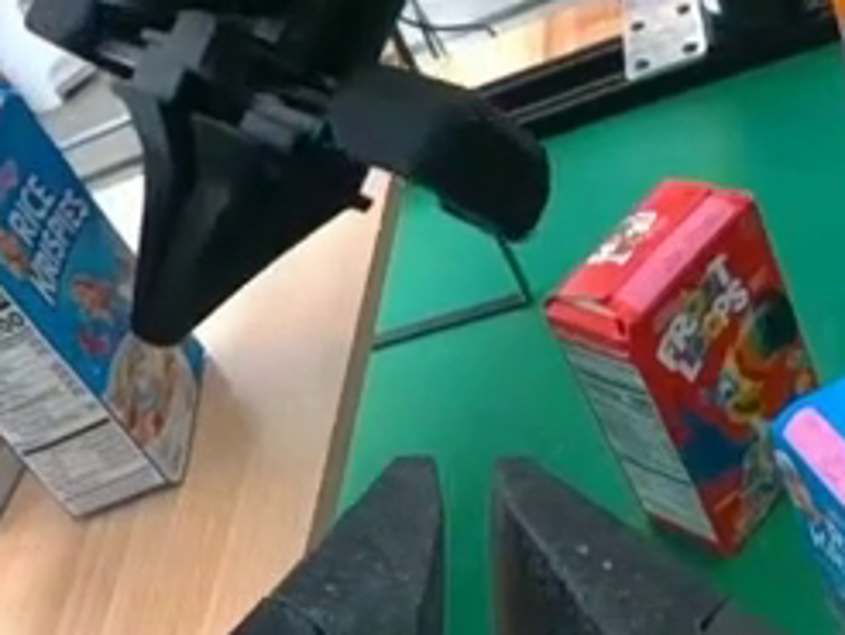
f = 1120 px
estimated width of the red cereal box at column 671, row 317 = 3 inches
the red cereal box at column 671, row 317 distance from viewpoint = 15 inches
